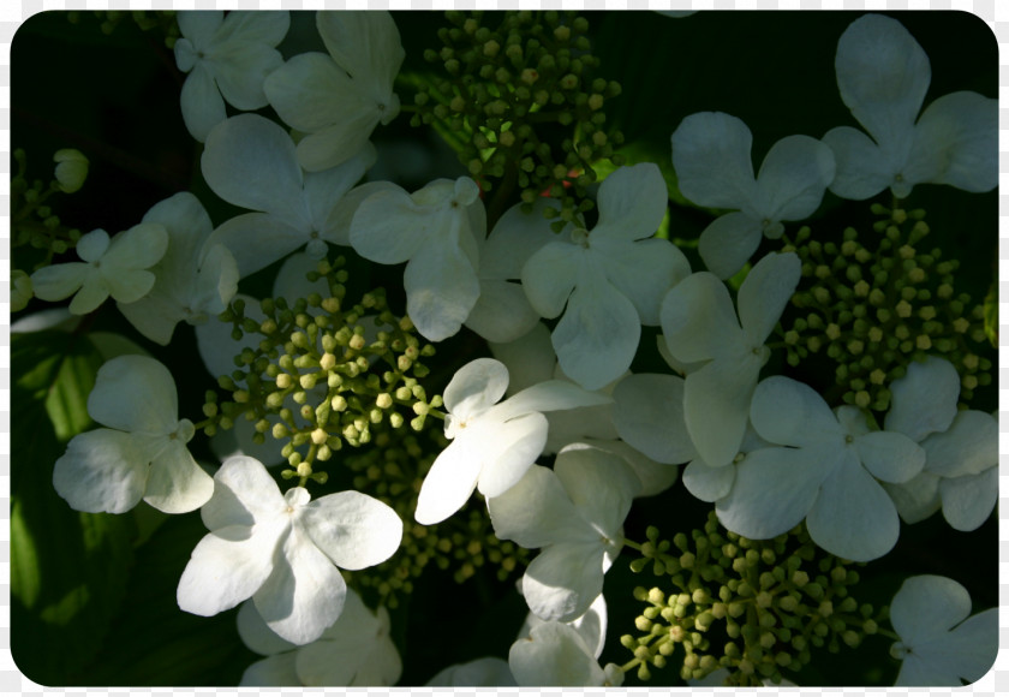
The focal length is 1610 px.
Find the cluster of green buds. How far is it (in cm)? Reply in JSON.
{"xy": [742, 606], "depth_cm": 24.3}
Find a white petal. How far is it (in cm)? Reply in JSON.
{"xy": [882, 76], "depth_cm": 25.1}
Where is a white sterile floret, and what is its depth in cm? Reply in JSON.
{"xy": [607, 278], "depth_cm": 24.4}
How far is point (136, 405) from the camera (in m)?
0.25
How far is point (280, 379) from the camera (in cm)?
24.2
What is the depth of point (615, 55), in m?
0.27
